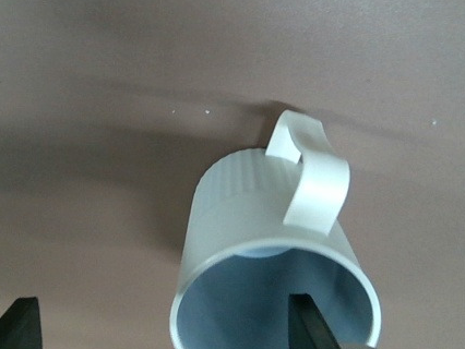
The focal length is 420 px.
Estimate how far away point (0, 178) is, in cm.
25.8
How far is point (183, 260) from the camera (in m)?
0.183
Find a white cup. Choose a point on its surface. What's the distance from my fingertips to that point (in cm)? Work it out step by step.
Where the fingertips would meet: pixel (165, 301), depth ≈ 16.4 cm
White cup: pixel (267, 241), depth ≈ 15.4 cm
Ahead = object depth − fingertip depth = 15.4 − 16.4 = -1.0 cm
Right of the fingertips ≈ 3.8 cm
Down from the fingertips ≈ -2.6 cm
Distance = √(ahead² + right² + down²) = √((-1.0)² + 3.8² + (-2.6)²) = 4.7 cm
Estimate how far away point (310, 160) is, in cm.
15.5
